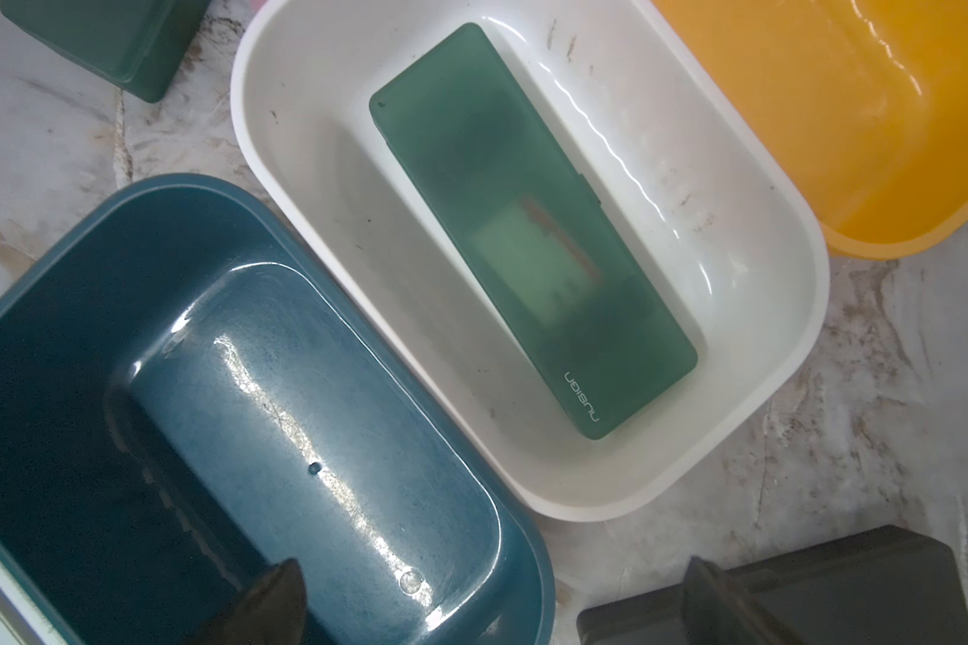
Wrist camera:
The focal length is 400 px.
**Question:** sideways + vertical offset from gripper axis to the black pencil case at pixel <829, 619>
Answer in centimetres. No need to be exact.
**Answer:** right: 17 cm, down: 11 cm

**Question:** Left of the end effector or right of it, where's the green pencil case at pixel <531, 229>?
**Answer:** right

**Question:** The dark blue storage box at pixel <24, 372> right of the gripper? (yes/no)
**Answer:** no

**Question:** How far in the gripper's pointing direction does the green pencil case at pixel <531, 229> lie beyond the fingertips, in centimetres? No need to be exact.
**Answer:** about 15 cm

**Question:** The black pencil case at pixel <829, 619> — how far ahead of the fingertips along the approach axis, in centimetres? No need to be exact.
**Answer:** about 6 cm

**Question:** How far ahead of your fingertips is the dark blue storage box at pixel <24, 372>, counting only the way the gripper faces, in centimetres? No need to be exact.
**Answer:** about 9 cm

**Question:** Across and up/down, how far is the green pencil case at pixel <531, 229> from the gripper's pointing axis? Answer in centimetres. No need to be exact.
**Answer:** right: 2 cm, up: 5 cm

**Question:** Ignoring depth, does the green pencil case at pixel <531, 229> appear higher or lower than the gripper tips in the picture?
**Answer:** higher

